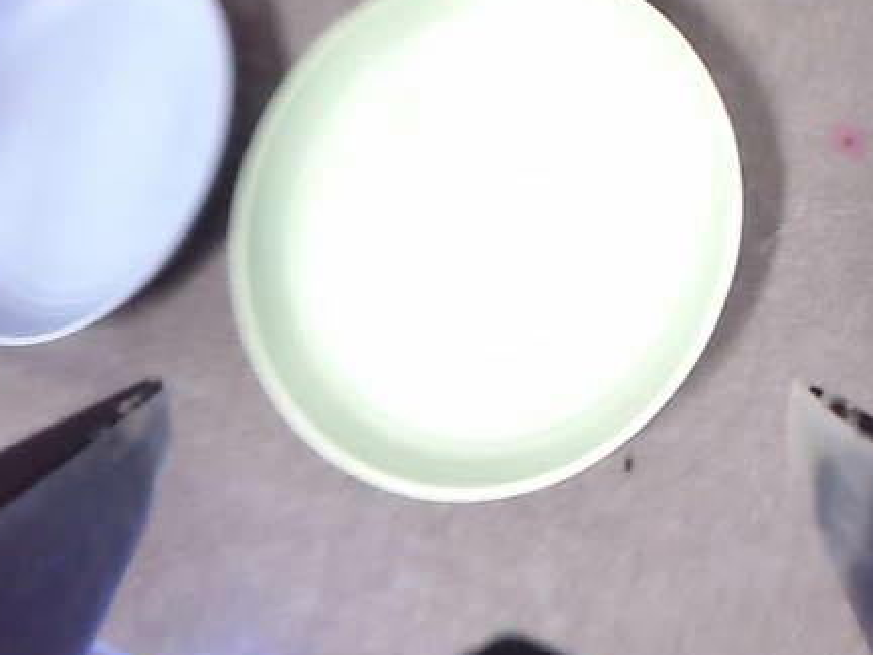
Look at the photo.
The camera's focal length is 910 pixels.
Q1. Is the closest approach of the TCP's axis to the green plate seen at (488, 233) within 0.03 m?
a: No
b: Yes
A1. a: No

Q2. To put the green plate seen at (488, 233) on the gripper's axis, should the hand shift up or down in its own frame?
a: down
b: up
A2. a: down

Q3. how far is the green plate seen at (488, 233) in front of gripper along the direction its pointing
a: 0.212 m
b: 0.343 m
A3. a: 0.212 m

